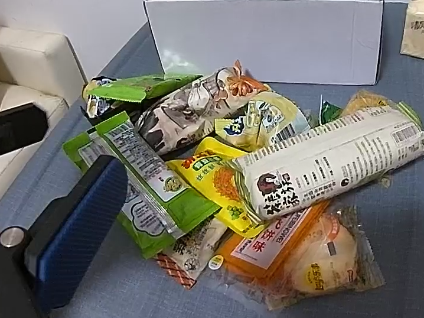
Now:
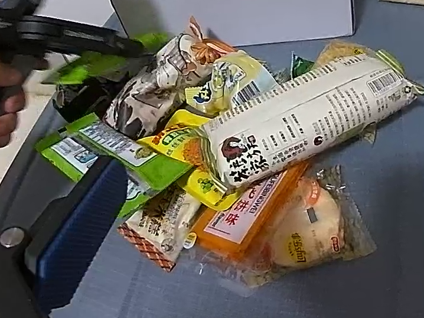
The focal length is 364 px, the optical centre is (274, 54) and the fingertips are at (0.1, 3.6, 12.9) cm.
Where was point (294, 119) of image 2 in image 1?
[326, 162]
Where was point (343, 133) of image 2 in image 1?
[366, 177]
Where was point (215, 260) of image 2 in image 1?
[240, 283]
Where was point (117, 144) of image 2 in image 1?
[147, 167]
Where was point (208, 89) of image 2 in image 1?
[241, 123]
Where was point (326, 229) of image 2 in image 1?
[343, 262]
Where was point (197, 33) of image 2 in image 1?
[237, 71]
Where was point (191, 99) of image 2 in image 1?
[221, 129]
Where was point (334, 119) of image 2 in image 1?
[360, 164]
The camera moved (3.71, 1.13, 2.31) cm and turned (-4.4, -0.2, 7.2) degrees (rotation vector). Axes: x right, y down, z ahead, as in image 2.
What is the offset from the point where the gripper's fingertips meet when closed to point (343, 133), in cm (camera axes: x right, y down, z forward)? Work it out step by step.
Match in image 1: (366, 177)
Lens distortion: too large to triangulate
Estimated depth ≈ 27.2 cm
Right of the camera ≈ 5.4 cm
Down from the camera ≈ 6.1 cm
From the fingertips = (right, down, depth) - fingertips = (5.4, 6.1, 27.2) - (0.1, 3.6, 12.9) = (5.3, 2.5, 14.3) cm
Is that point where the fingertips would close? no
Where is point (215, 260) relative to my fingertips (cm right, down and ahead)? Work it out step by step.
Match in image 1: (240, 283)
Lens distortion: too large to triangulate
Estimated depth ≈ 22.9 cm
Right of the camera ≈ -4.2 cm
Down from the camera ≈ 14.8 cm
From the fingertips = (right, down, depth) - fingertips = (-4.2, 14.8, 22.9) - (0.1, 3.6, 12.9) = (-4.3, 11.2, 10.0) cm
Is that point where the fingertips would close? no
